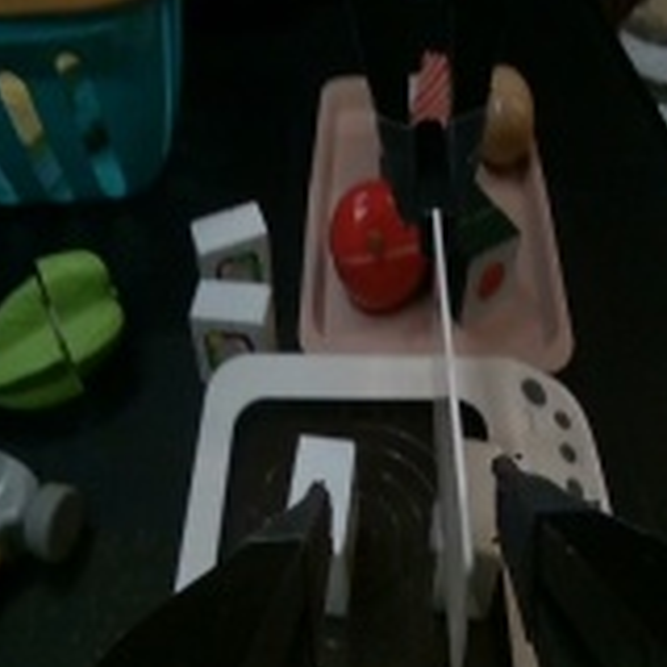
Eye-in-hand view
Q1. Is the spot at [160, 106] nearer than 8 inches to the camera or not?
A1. No

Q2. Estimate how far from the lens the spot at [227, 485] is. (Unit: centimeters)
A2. 25.9

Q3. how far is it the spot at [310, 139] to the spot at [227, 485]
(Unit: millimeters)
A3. 217

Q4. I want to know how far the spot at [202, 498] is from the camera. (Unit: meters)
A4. 0.256

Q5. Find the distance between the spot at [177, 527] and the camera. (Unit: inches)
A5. 11.3

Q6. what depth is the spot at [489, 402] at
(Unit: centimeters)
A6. 27.0

